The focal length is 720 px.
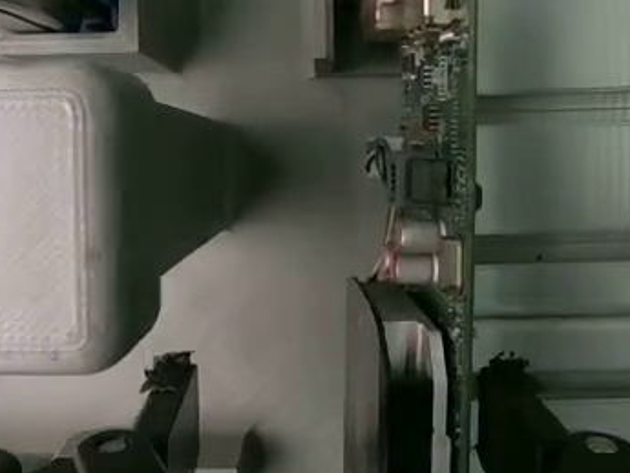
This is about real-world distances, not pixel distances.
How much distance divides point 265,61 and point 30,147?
0.144 m

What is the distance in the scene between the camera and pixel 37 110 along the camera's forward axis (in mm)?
60

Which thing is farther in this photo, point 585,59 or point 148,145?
point 585,59

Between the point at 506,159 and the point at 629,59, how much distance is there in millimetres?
44

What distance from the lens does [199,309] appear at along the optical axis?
0.206 metres

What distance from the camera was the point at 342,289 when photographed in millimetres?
205

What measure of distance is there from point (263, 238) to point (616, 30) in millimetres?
114

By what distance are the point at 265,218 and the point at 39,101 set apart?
0.143 m

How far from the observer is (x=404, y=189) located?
134 millimetres

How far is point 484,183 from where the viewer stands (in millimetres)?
205

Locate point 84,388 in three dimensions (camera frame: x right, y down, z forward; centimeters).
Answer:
(-6.6, 4.3, 20.9)

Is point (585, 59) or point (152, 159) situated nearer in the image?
point (152, 159)

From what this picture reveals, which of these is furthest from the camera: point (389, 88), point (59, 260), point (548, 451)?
point (389, 88)

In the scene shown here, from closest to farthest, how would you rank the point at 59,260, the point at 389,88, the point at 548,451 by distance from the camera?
1. the point at 59,260
2. the point at 548,451
3. the point at 389,88

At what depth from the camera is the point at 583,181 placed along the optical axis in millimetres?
203

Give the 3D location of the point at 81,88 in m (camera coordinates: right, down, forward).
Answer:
(-0.020, -0.013, 0.061)

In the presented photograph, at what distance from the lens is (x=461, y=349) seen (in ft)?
0.425

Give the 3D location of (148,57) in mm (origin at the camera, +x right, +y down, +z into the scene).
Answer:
(-39, -42, 166)

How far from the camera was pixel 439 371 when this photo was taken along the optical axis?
0.422 feet

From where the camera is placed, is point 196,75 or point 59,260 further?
point 196,75

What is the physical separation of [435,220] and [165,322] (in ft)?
0.342

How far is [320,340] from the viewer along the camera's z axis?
8.16 inches
